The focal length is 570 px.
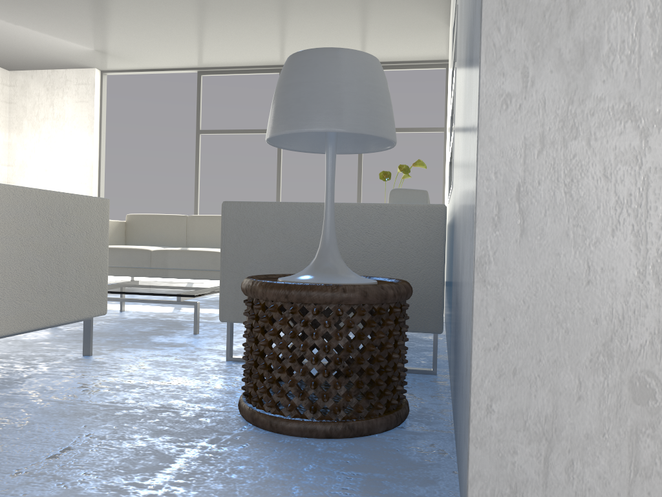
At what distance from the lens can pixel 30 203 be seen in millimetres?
1739

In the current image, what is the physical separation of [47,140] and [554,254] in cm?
750

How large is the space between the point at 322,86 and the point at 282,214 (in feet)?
2.40

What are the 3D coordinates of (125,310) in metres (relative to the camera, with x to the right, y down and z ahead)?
(-1.25, 0.38, 3.50)

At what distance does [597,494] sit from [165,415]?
1.03 m

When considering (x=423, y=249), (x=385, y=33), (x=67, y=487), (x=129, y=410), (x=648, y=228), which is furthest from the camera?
(x=385, y=33)

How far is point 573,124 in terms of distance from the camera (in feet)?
2.67

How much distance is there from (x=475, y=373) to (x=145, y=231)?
4.50 meters

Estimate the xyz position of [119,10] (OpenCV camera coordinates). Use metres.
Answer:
(-1.91, -2.15, 5.18)

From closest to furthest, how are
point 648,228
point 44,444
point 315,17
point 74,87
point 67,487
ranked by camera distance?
point 648,228 → point 67,487 → point 44,444 → point 315,17 → point 74,87

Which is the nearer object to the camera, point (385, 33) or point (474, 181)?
point (474, 181)

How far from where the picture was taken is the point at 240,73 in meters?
6.82

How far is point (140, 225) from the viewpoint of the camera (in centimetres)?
495

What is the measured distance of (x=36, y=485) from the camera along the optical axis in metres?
1.03

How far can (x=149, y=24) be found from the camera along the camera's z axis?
5524mm

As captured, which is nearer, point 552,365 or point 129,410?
point 552,365

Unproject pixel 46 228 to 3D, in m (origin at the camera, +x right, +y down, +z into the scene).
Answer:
(-0.90, -0.06, 1.81)

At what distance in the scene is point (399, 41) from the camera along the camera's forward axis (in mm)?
5784

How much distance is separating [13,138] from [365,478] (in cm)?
755

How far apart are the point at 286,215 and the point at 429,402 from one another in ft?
2.65

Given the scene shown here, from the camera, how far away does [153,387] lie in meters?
1.72

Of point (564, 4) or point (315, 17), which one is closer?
point (564, 4)

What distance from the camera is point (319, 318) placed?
1320mm
